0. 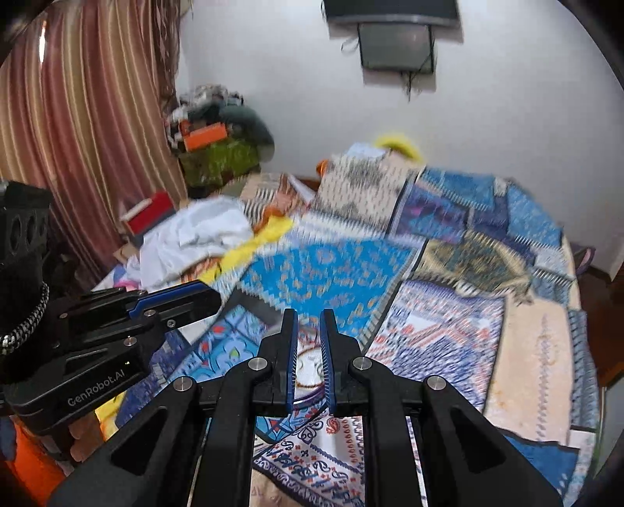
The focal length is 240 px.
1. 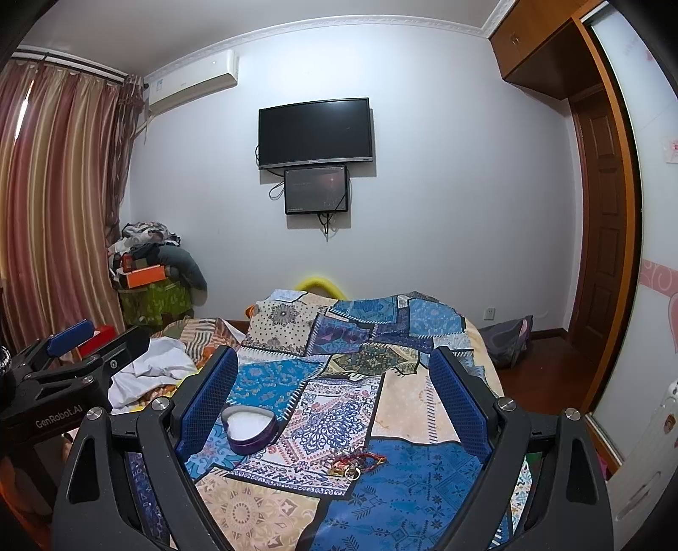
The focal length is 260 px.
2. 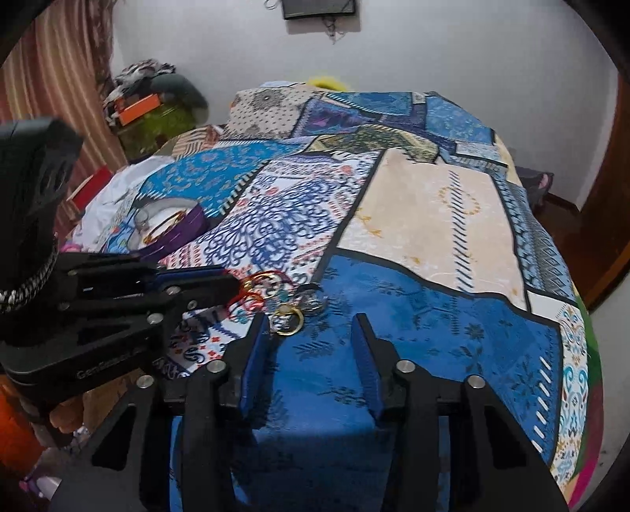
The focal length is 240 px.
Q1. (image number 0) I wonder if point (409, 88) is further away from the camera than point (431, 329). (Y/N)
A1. Y.

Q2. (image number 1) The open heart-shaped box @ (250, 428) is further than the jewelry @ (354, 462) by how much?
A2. 8.8 centimeters.

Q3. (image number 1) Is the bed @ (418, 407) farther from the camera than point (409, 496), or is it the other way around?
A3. The bed @ (418, 407).

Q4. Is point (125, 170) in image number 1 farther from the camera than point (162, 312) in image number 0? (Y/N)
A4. Y.

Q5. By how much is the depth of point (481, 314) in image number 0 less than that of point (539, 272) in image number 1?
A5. 128.5 centimeters.

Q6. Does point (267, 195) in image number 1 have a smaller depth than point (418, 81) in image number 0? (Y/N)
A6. N.

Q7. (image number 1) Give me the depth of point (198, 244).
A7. 180.9 centimeters.

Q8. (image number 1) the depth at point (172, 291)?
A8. 162.8 centimeters.

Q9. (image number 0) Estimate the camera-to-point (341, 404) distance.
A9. 6.7 centimeters.

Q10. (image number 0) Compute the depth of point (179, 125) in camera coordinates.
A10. 135.4 centimeters.

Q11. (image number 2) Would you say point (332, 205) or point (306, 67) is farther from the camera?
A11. Point (306, 67).

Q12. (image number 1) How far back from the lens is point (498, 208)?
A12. 147.4 centimeters.

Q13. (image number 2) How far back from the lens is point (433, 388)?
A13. 6.3 centimeters.

